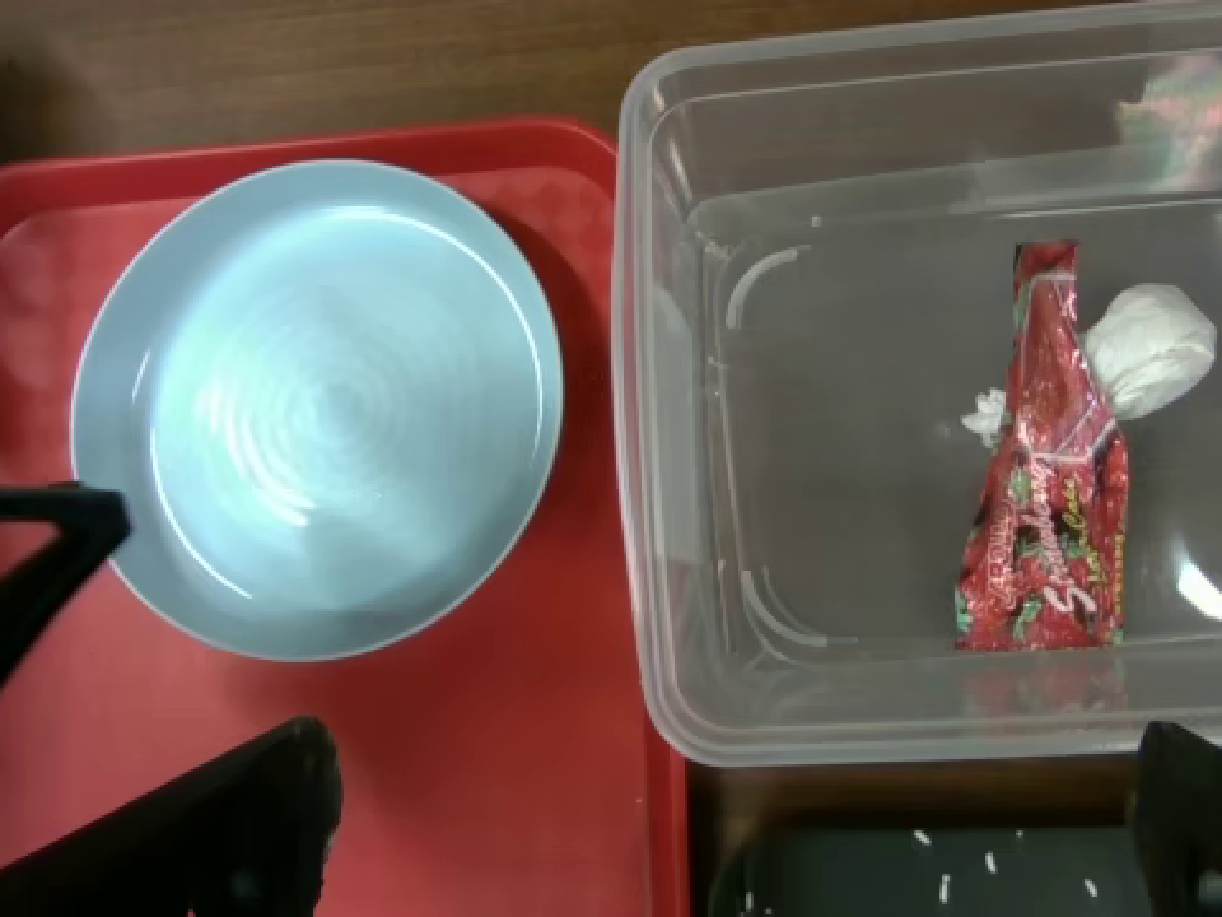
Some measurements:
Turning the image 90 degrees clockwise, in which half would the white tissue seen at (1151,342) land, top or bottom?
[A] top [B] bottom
B
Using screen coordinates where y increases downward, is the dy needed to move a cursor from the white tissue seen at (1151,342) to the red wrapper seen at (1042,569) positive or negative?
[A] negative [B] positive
B
